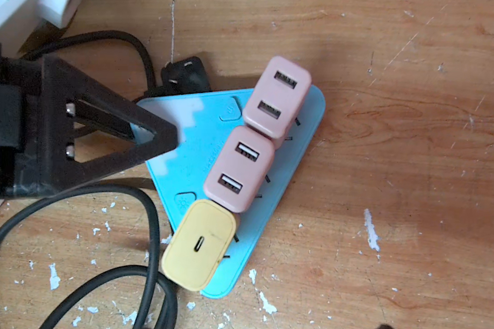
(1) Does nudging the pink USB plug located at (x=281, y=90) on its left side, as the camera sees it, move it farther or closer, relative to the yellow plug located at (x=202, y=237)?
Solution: farther
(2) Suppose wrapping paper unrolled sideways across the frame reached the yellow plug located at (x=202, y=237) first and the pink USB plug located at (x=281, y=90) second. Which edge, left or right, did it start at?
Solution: left
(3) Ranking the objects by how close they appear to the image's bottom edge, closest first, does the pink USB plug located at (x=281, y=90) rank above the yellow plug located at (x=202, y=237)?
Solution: no
